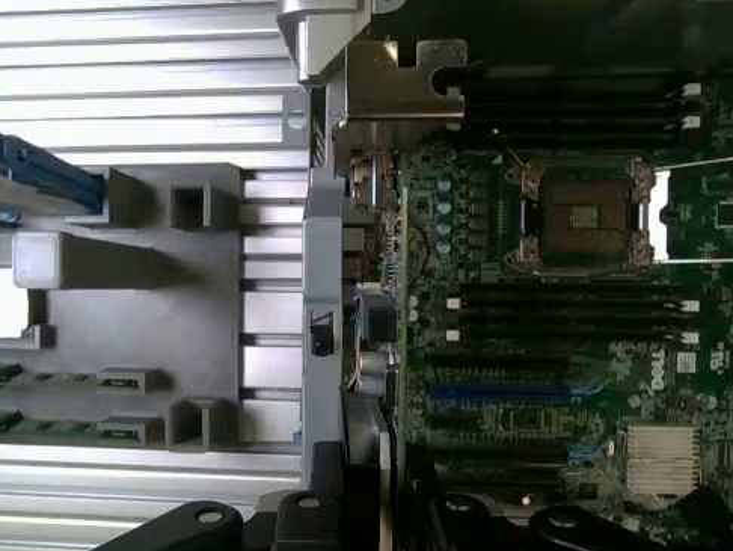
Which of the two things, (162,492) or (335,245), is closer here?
(335,245)

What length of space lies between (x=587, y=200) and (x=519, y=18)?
0.457 ft

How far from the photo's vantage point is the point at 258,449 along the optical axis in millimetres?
423

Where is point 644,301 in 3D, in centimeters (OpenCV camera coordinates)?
(18.0, 1.7, 39.7)

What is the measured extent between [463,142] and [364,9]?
161 mm

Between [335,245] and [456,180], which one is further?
[456,180]

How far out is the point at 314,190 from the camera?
27.0cm

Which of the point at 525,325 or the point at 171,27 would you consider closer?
the point at 525,325

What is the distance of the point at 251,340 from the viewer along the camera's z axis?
429mm

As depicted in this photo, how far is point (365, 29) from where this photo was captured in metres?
0.264

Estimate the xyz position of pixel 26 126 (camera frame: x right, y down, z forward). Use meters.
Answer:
(-0.258, -0.114, 0.437)

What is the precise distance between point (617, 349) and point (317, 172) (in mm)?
246

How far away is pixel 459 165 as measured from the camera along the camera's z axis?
1.331 ft

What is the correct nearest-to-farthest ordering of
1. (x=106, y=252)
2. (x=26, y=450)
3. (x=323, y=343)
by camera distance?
(x=323, y=343) → (x=106, y=252) → (x=26, y=450)

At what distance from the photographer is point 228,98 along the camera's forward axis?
434 millimetres

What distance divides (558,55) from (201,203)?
248 millimetres

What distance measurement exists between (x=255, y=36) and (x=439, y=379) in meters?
0.276

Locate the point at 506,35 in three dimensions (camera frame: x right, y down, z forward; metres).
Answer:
(0.076, -0.131, 0.337)

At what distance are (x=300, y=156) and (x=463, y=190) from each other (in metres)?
0.119

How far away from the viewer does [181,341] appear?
1.387 feet

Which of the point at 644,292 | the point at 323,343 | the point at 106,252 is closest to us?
the point at 323,343

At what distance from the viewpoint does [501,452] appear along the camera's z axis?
39.9 centimetres

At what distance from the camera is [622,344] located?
399 millimetres
